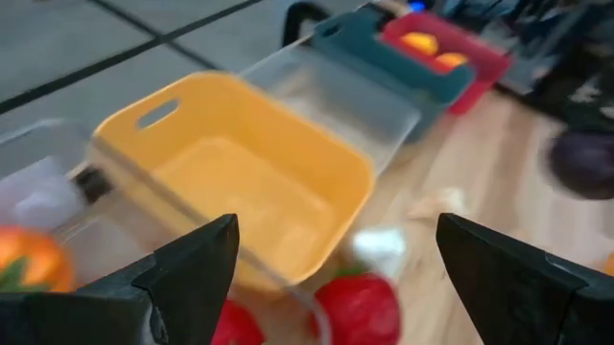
1. Would a leftward move of the gripper carry it away from the round red toy tomato near (357, 298)?
[A] No
[B] Yes
[B]
2. From the camera's view, compared with the orange tomato near (36, 269), is the round red toy tomato near (357, 298) right or left?
[A] right
[B] left
[A]
